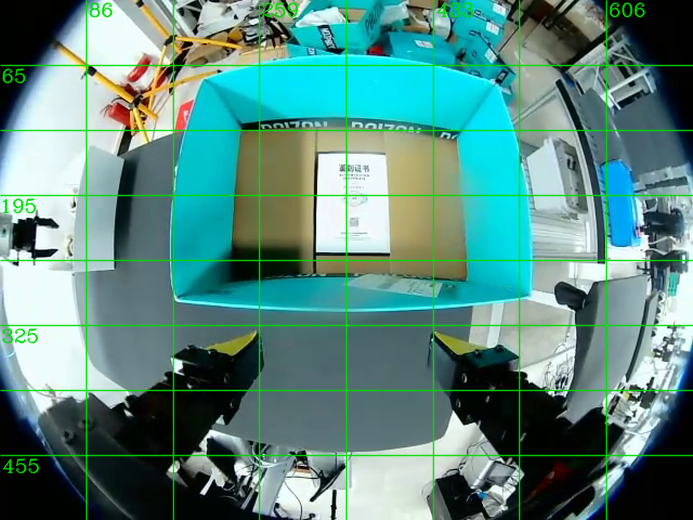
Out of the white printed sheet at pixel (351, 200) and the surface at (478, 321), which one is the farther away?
the surface at (478, 321)
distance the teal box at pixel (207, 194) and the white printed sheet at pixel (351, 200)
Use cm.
about 21.5 cm
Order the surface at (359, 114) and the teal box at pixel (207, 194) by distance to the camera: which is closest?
the teal box at pixel (207, 194)
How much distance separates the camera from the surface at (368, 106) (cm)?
about 28.8 cm
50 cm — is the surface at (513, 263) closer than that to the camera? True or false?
true
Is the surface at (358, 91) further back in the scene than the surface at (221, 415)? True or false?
true
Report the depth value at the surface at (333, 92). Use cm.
about 25.9 cm
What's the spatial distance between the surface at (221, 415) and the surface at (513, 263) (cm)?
about 31.5 cm
